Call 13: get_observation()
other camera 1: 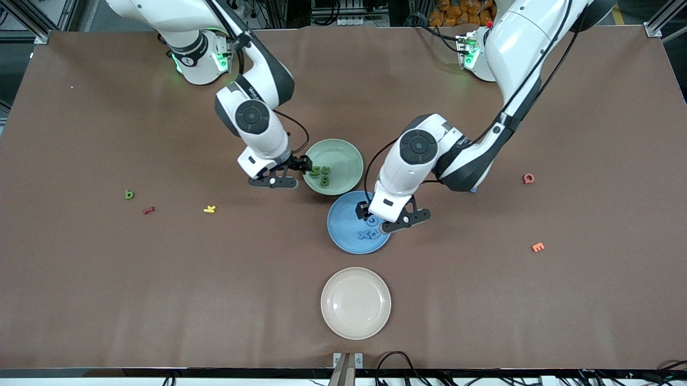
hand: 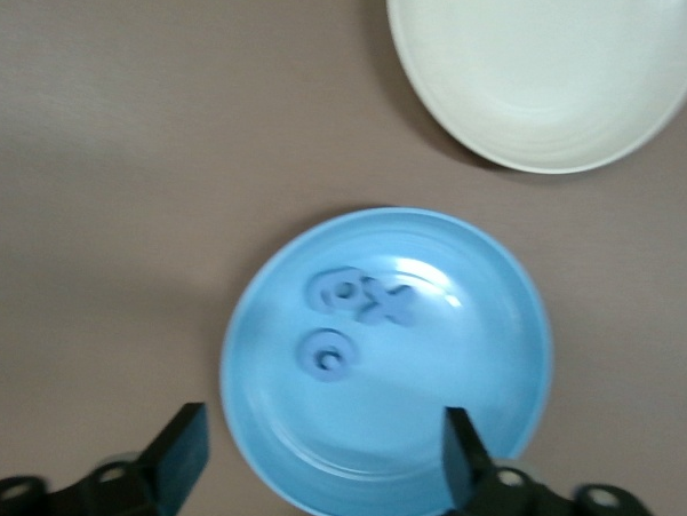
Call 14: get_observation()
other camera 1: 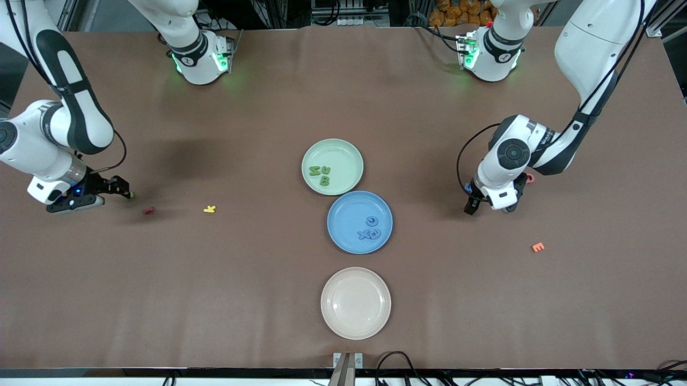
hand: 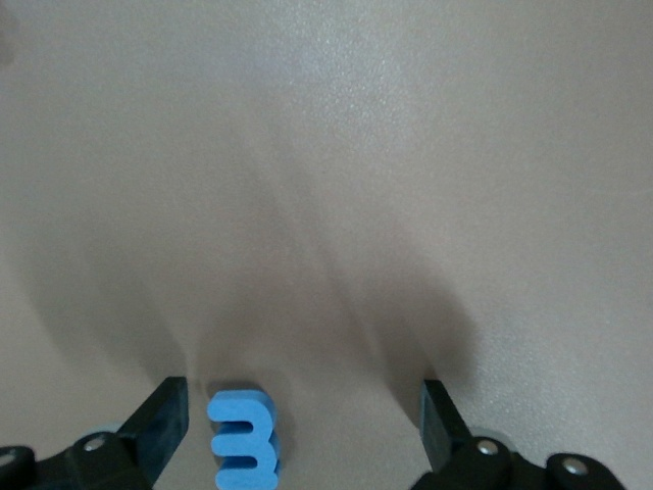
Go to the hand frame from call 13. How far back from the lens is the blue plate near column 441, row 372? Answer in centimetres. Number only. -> 28.6
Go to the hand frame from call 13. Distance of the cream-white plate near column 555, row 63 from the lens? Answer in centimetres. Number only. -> 27.2
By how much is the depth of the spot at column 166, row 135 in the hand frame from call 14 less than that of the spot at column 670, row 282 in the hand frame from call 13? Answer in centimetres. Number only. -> 16.1
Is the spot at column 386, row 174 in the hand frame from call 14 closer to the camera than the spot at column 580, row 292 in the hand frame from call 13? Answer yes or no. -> Yes
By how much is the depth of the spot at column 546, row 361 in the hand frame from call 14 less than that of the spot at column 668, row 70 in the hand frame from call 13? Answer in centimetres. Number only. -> 12.9
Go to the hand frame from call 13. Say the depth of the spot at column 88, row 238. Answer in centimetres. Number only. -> 25.8
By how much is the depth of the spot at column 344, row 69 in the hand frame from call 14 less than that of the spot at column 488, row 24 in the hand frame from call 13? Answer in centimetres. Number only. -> 12.9
